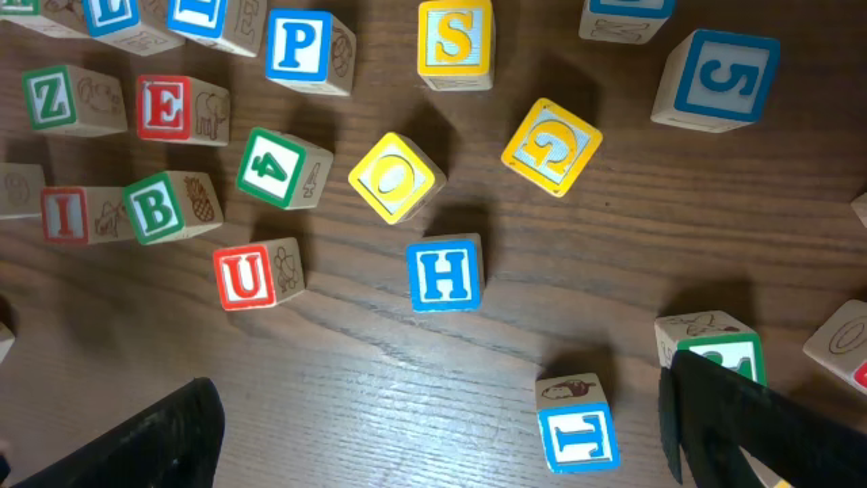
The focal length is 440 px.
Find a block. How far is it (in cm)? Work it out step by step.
Pixel: (396, 178)
Edge pixels: (369, 151), (423, 205)
Size in the image = √((423 − 369)² + (205 − 151)²) = 76 px
Actual size ≈ 3.3 cm
Depth = focal length × actual size / size in the image = 440 × 3.3 / 76 = 19.1 cm
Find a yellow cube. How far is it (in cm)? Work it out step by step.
Pixel: (556, 141)
Edge pixels: (531, 180), (572, 116)
Size in the image = √((572 − 531)² + (180 − 116)²) = 76 px
Actual size ≈ 2.9 cm
Depth = focal length × actual size / size in the image = 440 × 2.9 / 76 = 16.8 cm
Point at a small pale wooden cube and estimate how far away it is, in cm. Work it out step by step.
Pixel: (22, 180)
Edge pixels: (22, 164), (22, 217)
Size in the image = 217 − 164 = 53 px
Actual size ≈ 3.1 cm
Depth = focal length × actual size / size in the image = 440 × 3.1 / 53 = 25.7 cm
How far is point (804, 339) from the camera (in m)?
0.192
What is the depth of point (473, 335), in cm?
22.2
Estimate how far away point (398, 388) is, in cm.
23.4
